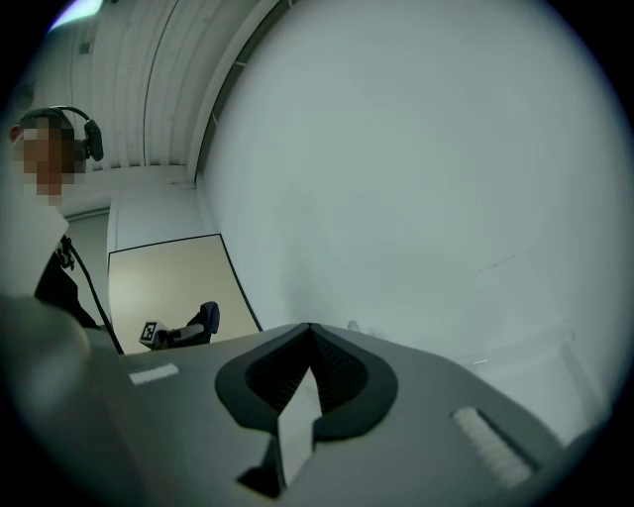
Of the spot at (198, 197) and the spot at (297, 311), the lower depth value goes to the spot at (297, 311).
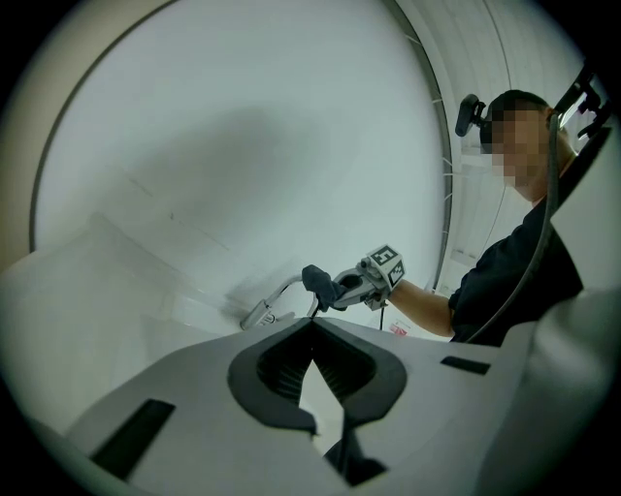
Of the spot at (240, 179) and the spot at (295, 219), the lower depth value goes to the spot at (240, 179).
